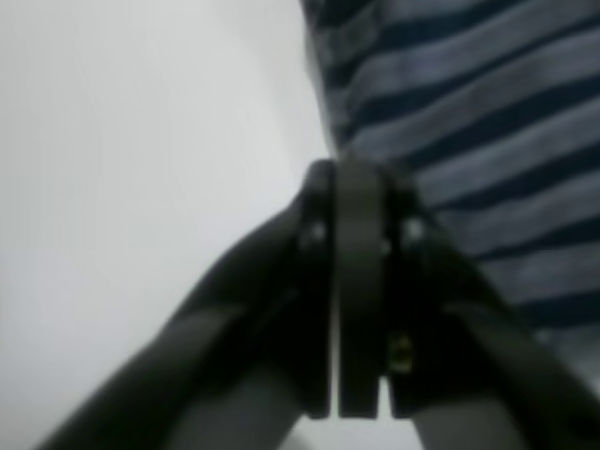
the spot at pixel [546, 393]/the spot at pixel [530, 269] closer to camera:
the spot at pixel [546, 393]
shallower of the spot at pixel [0, 391] and the spot at pixel [158, 8]:
the spot at pixel [0, 391]
camera depth of the spot at pixel [300, 255]:
9.2 centimeters
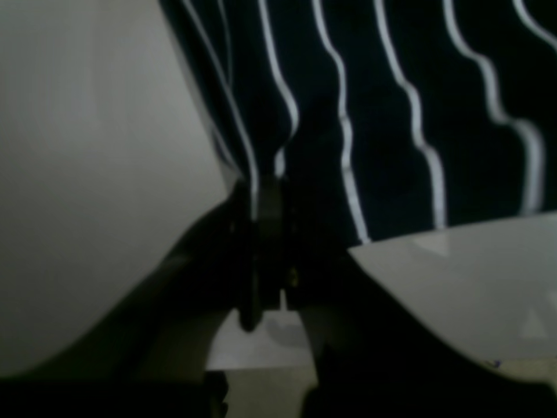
camera depth of the spot at pixel [430, 38]:
16.2 centimeters
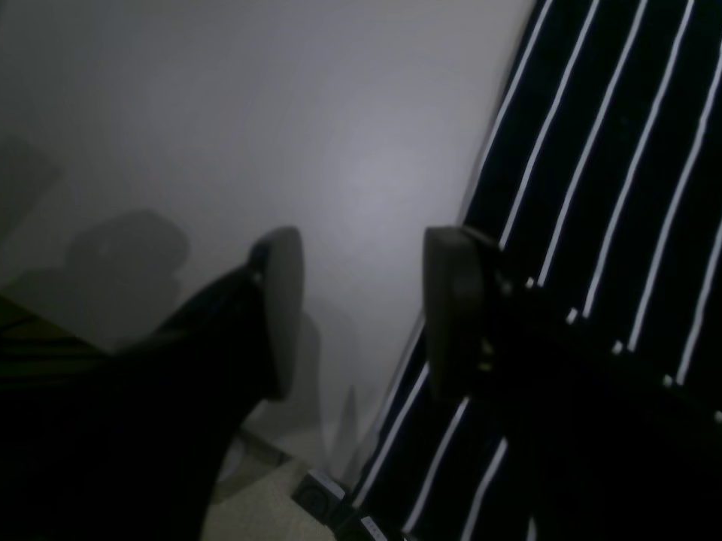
camera depth of the spot at pixel [511, 239]:
22.5 centimeters
